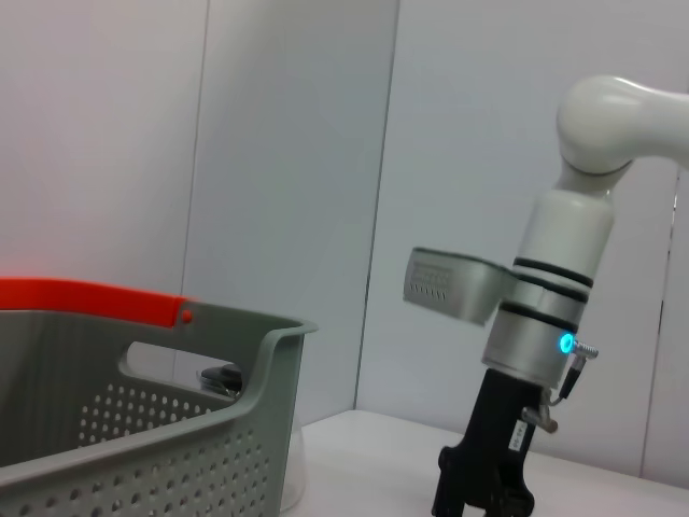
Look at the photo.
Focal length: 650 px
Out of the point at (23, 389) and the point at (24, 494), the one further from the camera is the point at (23, 389).
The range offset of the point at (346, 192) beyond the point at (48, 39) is 15.8 in.
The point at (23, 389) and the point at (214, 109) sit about 12.6 in from each other.
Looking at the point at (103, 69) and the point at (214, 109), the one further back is the point at (214, 109).
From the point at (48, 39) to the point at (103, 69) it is 2.1 in.
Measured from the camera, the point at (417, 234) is 37.7 in away.
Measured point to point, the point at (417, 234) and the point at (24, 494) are 30.5 in apart.
